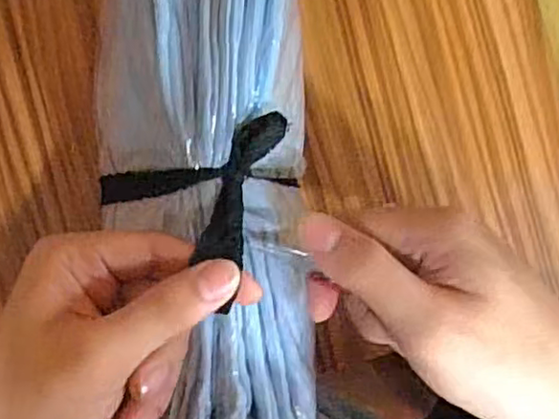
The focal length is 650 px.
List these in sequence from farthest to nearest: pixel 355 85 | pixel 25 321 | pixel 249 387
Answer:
pixel 355 85 > pixel 249 387 > pixel 25 321

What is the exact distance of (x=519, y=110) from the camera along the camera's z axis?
55.5 centimetres

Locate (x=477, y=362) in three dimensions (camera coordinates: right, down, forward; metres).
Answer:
(0.071, 0.055, 0.245)

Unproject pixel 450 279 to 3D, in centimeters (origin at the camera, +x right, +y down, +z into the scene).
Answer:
(6.6, 2.7, 26.3)

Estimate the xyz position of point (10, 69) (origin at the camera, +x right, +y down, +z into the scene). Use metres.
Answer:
(-0.196, -0.102, 0.459)

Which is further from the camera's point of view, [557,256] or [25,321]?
[557,256]

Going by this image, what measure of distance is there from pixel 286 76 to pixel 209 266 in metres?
0.112

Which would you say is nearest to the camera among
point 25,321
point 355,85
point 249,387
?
point 25,321

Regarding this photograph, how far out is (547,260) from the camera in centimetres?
55.8

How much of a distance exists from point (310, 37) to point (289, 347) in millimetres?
292

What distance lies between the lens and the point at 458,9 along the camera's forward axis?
0.542 m

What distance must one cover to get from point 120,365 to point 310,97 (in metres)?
0.316

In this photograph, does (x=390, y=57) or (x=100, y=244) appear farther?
(x=390, y=57)

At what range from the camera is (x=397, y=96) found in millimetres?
532

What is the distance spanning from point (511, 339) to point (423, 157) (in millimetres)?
299

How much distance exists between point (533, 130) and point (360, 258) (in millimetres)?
358

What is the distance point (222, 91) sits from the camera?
0.289 metres

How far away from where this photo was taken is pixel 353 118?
523 millimetres

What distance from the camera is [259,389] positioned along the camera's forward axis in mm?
291

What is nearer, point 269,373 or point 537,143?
point 269,373

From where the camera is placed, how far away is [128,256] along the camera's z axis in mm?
269

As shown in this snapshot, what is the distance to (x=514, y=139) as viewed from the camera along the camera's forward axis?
55.4 centimetres

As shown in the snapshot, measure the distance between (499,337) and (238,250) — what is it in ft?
0.342
